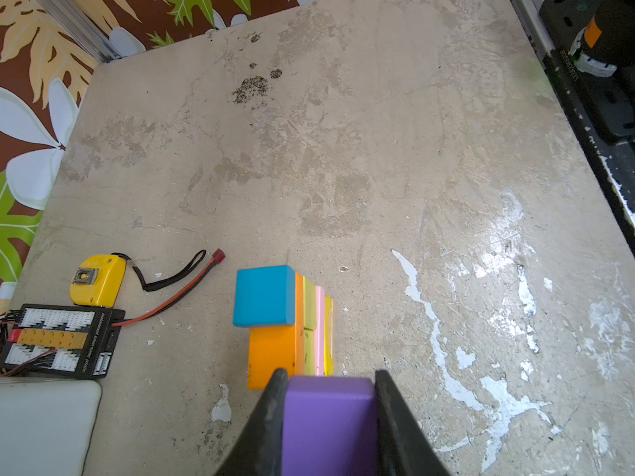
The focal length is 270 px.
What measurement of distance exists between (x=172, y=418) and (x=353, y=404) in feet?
0.877

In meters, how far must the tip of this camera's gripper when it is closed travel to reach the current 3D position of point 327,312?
0.125

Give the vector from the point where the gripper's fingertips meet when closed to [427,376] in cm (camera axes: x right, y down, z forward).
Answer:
(9.1, 6.1, 13.2)

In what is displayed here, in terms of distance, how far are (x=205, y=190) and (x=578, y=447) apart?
430 millimetres

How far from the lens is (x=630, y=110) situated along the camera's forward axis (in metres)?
0.246

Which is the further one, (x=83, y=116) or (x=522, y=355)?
(x=83, y=116)

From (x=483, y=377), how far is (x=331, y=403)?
0.197m

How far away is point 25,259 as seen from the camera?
16.98 inches

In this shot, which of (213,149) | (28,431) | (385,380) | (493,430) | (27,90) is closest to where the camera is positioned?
(385,380)

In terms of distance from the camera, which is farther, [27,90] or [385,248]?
[27,90]

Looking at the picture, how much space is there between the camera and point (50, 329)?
327mm

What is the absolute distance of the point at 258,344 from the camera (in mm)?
151

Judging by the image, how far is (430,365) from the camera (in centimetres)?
22.9

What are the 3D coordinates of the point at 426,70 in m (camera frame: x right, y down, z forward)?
(0.141, -0.203, 0.336)

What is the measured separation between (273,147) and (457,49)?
10.53 inches

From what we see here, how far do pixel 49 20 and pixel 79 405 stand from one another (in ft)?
2.020

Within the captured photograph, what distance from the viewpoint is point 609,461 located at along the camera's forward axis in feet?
0.597

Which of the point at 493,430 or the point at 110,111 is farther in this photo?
the point at 110,111

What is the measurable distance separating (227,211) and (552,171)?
0.359 metres

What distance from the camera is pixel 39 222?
42.0 cm

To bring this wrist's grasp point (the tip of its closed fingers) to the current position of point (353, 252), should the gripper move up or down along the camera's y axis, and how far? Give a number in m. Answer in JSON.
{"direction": "up", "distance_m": 0.035}

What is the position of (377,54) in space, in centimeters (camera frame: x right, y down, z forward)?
(8.4, -23.9, 36.6)

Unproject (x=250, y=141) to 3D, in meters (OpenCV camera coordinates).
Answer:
(-0.091, -0.124, 0.368)

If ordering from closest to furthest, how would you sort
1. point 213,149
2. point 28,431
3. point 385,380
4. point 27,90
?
point 385,380, point 28,431, point 213,149, point 27,90

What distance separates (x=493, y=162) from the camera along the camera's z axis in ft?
0.902

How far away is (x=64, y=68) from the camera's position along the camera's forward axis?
1.677ft

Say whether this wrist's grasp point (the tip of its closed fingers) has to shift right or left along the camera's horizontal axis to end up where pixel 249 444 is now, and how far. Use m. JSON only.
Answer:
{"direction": "left", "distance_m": 0.020}
